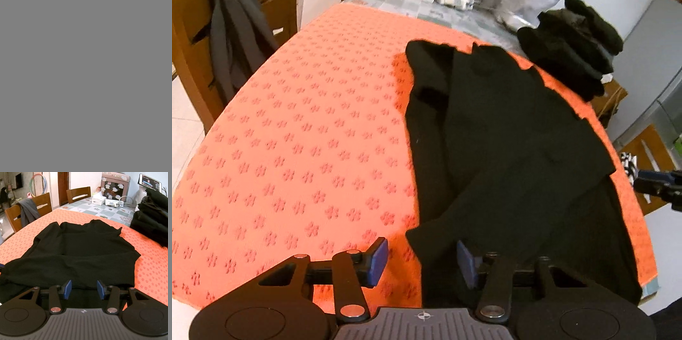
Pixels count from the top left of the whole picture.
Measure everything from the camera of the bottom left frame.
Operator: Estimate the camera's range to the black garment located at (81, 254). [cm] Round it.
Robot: 33 cm
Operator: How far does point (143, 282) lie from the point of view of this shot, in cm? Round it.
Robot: 27 cm
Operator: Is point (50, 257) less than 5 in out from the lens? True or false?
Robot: False
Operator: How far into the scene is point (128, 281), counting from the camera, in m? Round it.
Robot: 0.24 m
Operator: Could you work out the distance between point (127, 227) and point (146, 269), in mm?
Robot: 274 mm
